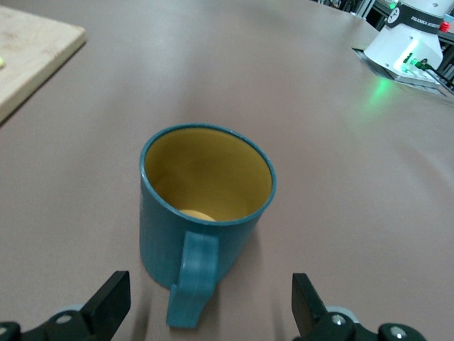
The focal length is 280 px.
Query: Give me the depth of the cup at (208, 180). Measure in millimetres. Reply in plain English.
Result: Measured from the camera, the cup at (208, 180) is 218 mm away.
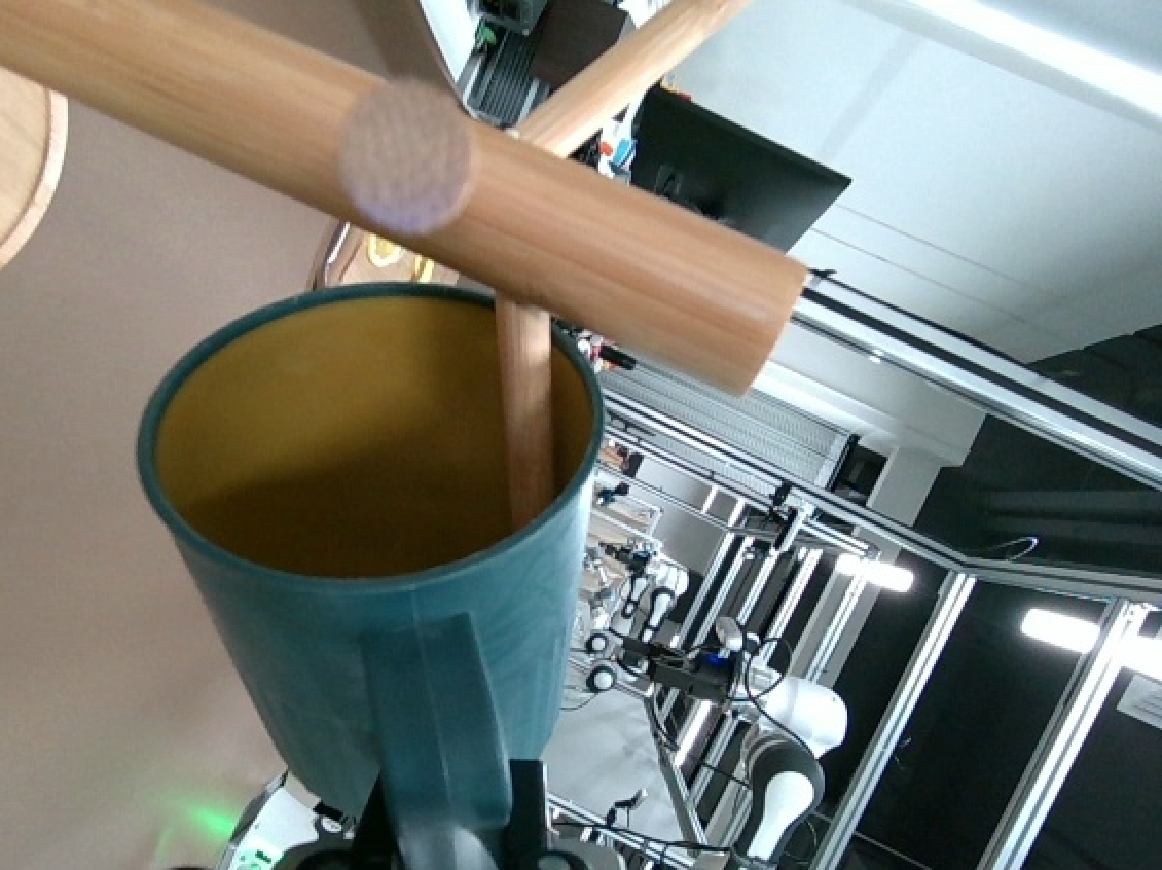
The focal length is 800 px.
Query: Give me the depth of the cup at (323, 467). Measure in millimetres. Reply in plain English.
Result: Measured from the camera, the cup at (323, 467) is 179 mm away.
